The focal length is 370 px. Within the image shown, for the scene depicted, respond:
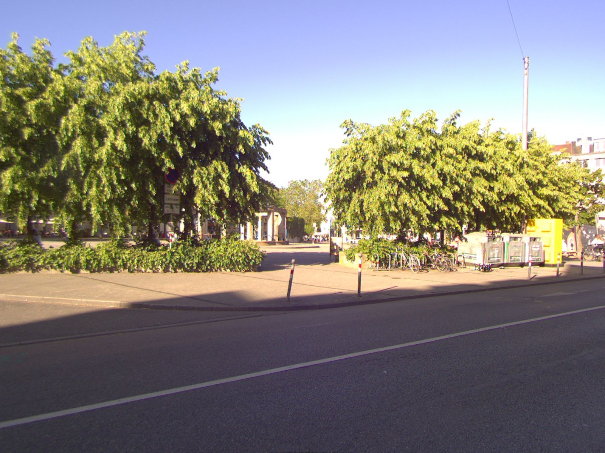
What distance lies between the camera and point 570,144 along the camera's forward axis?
72.3 meters

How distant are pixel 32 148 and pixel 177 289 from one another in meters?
7.05

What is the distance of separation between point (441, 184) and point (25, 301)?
14780 mm

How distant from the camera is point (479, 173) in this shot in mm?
17882

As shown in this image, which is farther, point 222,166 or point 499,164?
point 499,164

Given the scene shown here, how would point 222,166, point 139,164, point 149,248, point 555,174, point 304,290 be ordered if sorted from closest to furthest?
point 304,290, point 139,164, point 222,166, point 149,248, point 555,174

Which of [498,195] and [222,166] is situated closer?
[222,166]

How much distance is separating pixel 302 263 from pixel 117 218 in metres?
7.49

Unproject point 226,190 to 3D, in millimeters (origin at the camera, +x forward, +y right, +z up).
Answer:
(13707, -2788, 1275)

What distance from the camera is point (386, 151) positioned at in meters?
15.6

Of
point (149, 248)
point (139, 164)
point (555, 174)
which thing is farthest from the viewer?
point (555, 174)

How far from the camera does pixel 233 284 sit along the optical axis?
34.5ft

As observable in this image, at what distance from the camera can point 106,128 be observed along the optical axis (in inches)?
456

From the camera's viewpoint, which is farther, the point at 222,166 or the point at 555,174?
the point at 555,174

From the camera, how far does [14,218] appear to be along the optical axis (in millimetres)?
12240

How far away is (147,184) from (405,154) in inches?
408

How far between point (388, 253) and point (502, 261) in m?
6.08

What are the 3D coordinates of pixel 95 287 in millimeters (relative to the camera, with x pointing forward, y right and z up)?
(9603, -5289, -1503)

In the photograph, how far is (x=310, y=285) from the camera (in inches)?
434

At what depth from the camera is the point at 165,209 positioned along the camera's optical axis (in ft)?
44.0

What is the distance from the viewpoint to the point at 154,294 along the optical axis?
8984mm

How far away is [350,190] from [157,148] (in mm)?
8230

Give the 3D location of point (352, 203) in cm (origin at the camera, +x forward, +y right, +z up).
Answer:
(1633, 219, 96)
